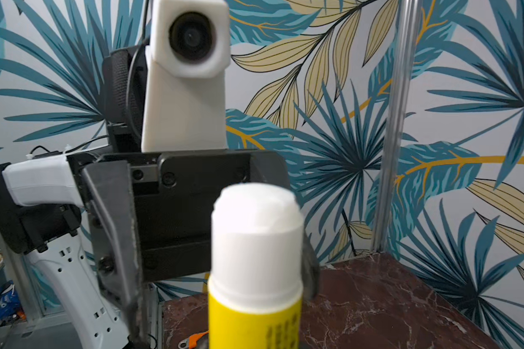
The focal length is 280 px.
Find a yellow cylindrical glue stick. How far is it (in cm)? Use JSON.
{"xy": [257, 221], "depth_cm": 6.4}
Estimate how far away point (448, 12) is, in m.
0.647
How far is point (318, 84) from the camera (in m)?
0.735
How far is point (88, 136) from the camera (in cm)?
64.0
